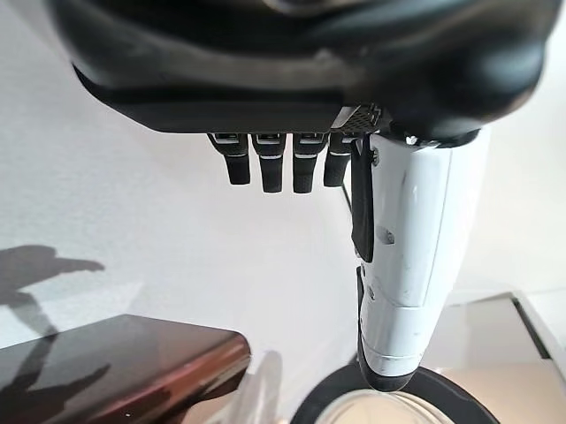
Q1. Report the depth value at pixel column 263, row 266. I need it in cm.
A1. Its depth is about 86.5 cm.

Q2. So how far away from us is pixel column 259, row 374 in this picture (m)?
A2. Estimated at 0.811 m.

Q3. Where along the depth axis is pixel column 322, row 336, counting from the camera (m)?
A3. Somewhere near 1.049 m.

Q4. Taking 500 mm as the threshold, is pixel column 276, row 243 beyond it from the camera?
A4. Yes

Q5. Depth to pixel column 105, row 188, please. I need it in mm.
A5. 557 mm.

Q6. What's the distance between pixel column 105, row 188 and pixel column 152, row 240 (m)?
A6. It comes to 0.144 m.

